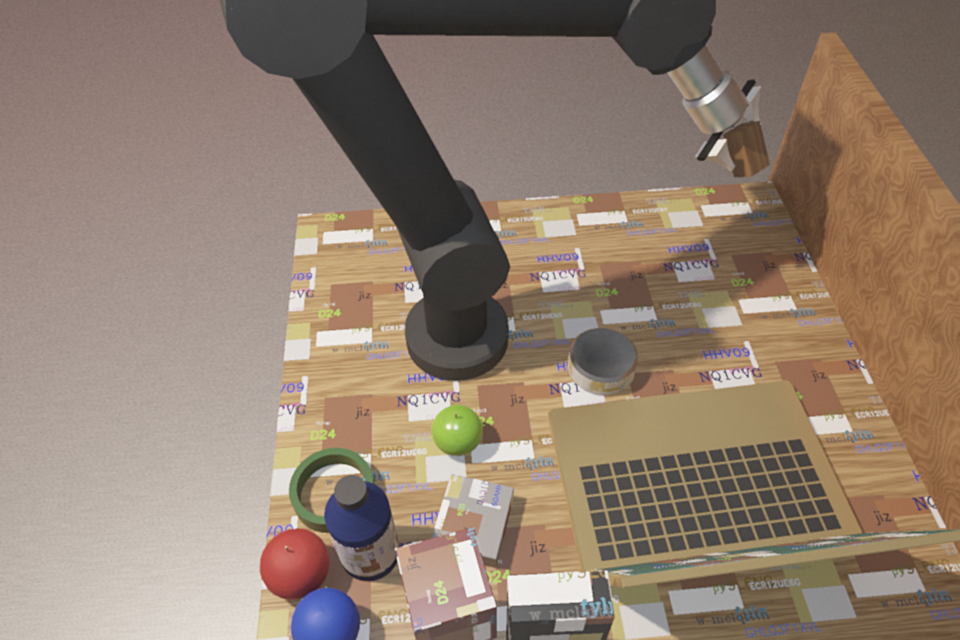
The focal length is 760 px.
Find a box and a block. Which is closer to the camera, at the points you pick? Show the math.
Box: at (448, 588), depth ≈ 61.6 cm
Block: at (747, 149), depth ≈ 88.7 cm
Compare the depths: 61.6 < 88.7
Answer: box
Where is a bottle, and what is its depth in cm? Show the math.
Pixel: (362, 528)
Edge pixels: (331, 538), (392, 517)
Span in the image = sqrt((392 - 331)^2 + (538 - 517)^2) = 65 px
Actual span ≈ 6.0 cm
Depth = focal length * actual span / span in the image = 760 * 6.0 / 65 = 70.2 cm
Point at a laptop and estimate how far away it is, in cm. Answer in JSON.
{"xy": [706, 486], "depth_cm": 84.5}
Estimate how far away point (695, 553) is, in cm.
79.8
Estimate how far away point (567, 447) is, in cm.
88.1
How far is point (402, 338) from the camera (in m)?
1.002
